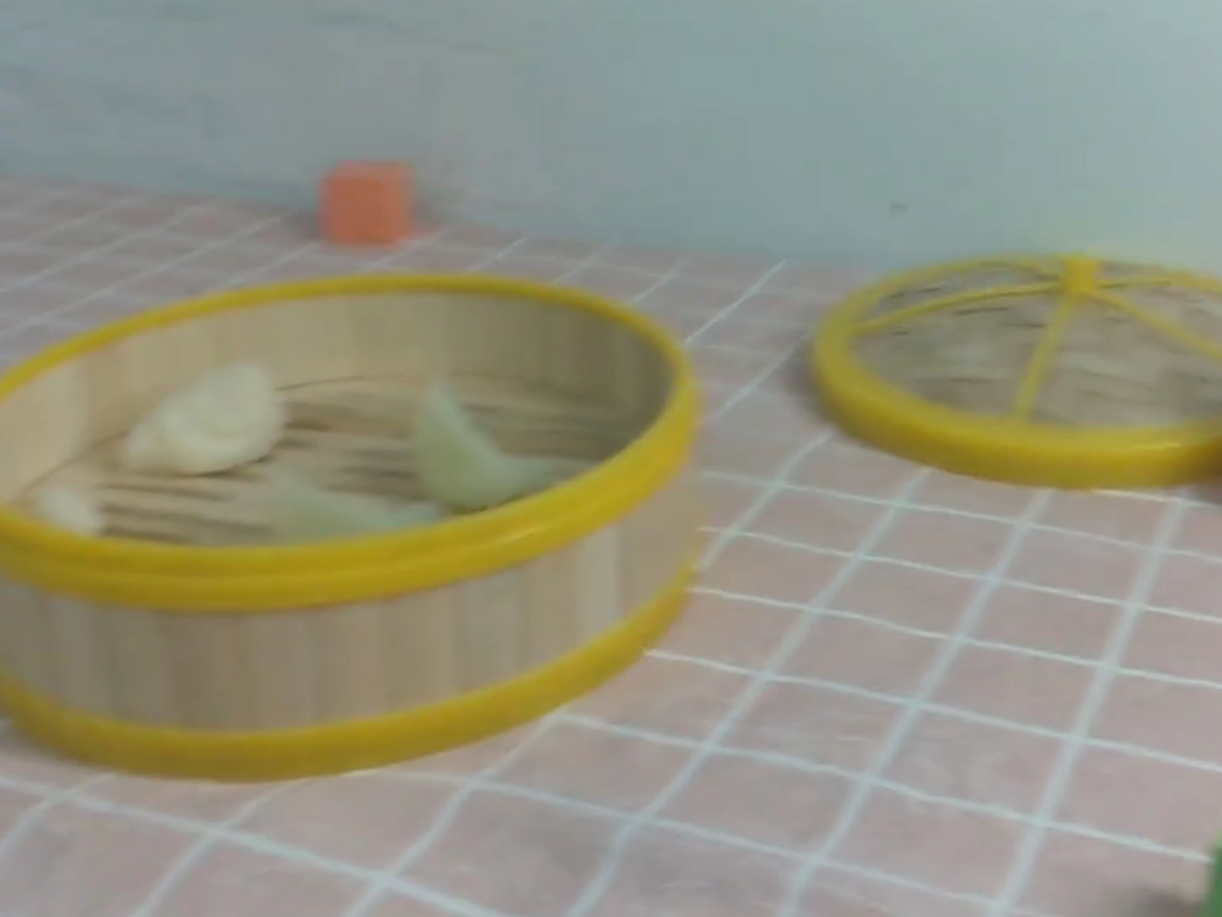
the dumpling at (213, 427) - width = 0.054 meters
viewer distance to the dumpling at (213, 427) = 0.522 meters
